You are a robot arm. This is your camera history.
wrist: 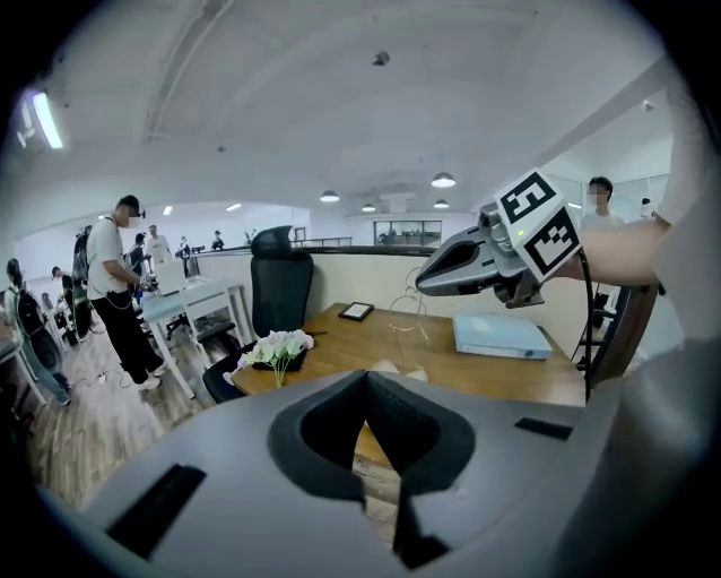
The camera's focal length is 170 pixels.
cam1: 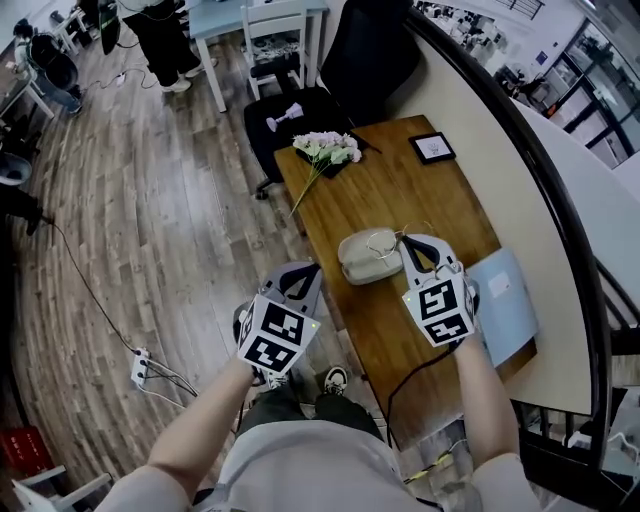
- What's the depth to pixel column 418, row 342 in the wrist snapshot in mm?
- 550 mm
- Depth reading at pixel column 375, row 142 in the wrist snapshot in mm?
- 3274 mm
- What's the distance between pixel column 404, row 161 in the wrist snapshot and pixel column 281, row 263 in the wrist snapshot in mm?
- 4999 mm
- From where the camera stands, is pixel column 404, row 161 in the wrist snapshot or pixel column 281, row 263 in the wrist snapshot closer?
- pixel column 281, row 263 in the wrist snapshot
